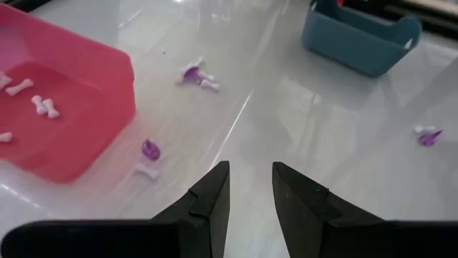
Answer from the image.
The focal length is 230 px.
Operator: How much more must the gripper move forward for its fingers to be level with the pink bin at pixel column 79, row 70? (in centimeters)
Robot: 17.1 cm.
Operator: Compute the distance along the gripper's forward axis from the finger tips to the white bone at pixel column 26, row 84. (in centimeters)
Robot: 16.1 cm.
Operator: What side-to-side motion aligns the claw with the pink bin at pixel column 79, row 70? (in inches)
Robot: Left 7.2 in.
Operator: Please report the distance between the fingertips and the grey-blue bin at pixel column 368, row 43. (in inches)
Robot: 11.6 in.
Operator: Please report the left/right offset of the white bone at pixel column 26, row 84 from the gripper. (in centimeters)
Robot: Left 24.0 cm.
